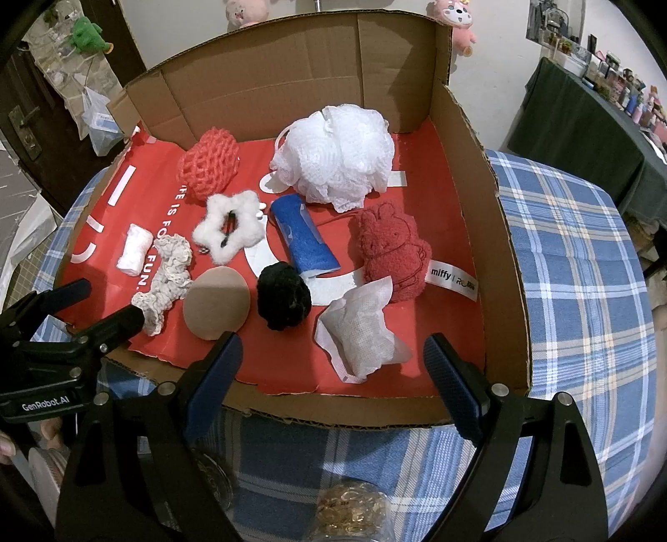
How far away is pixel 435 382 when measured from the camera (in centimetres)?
9.3

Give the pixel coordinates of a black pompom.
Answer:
[283,296]

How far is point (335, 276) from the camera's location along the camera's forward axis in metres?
0.177

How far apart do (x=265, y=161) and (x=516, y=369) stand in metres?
0.268

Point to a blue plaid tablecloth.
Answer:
[575, 259]

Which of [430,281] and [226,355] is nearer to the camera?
[226,355]

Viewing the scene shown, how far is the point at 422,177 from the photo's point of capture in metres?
0.205

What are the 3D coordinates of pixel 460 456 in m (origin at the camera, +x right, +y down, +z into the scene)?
(0.079, 0.117, 0.110)

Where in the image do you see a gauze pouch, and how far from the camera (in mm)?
(362, 333), 132 mm

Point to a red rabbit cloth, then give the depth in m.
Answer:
(389, 247), 0.147 m

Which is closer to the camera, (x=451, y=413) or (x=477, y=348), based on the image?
(x=451, y=413)

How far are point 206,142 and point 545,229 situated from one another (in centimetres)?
32.6

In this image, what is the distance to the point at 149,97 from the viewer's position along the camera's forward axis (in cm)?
19.8

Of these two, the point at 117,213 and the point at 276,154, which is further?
the point at 117,213

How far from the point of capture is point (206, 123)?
0.246 m

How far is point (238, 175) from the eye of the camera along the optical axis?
0.790 ft

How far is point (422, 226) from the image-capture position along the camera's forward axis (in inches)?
7.32

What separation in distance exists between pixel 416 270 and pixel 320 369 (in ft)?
0.266

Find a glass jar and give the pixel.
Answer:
(354, 513)

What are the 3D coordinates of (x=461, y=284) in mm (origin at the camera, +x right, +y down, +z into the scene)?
(71, 11, 129)

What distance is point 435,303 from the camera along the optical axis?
0.493ft

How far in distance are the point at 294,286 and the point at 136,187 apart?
25.0 cm
